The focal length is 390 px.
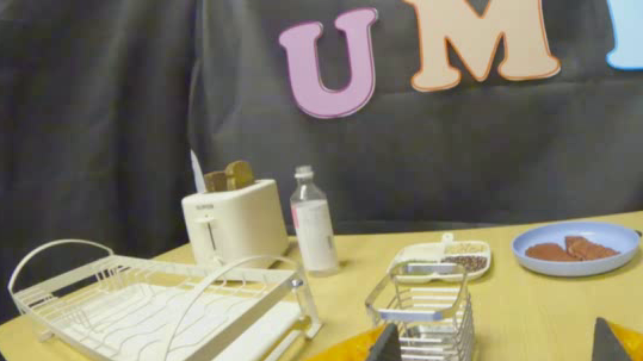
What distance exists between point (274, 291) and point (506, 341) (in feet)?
0.792

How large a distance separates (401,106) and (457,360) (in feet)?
2.509

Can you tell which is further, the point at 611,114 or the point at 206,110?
the point at 206,110

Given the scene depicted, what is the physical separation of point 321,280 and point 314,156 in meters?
0.511

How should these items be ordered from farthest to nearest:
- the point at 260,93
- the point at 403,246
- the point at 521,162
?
the point at 260,93 → the point at 521,162 → the point at 403,246

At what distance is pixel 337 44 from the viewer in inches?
38.99

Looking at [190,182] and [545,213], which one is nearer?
[545,213]

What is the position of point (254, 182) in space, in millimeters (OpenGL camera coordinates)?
(-143, -6, -815)

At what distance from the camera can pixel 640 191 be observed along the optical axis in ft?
2.099

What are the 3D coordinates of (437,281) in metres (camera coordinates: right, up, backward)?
(0.151, -0.161, -0.504)

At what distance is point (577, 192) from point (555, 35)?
0.438 meters

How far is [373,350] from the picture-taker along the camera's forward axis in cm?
12.7

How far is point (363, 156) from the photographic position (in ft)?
3.285

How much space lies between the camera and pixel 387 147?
0.967 meters

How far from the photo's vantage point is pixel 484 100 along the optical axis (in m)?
0.831

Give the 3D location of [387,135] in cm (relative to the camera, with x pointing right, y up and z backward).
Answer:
(16.1, 12.9, -96.2)

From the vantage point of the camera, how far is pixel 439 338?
27.8cm

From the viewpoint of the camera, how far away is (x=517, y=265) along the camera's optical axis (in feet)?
1.626

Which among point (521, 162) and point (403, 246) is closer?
point (403, 246)

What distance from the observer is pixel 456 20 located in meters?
0.835

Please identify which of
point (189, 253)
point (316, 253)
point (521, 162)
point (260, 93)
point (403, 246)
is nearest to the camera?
point (316, 253)

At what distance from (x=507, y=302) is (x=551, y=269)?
0.301ft

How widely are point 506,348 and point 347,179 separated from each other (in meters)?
0.751
